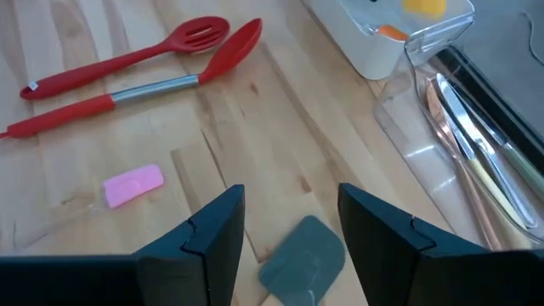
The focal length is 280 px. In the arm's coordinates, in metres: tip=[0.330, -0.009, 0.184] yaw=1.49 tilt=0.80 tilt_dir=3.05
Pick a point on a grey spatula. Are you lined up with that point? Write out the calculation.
Grey spatula: at (303, 260)
Going straight down, the gripper lands at: (279, 249)
Gap right in the picture ≈ 0.024 m
Gap up in the picture ≈ -0.011 m
Picture right, in the arm's axes = (cos(yaw), sin(yaw)) = (cos(1.49), sin(1.49)) = (0.081, 0.997)
Picture up, in the arm's axes = (-sin(yaw), cos(yaw)) = (-0.997, 0.081)
Move = gap right · picture right + gap up · picture up = 0.024 · (0.081, 0.997) + (-0.011) · (-0.997, 0.081) = (0.013, 0.023) m
Goal = tip + move = (0.330, -0.009) + (0.013, 0.023) = (0.343, 0.014) m
Length of the move = √(0.013² + 0.023²) = 0.026 m
Lined up (within 0.02 m)? 0.026 ≥ 0.02, so no
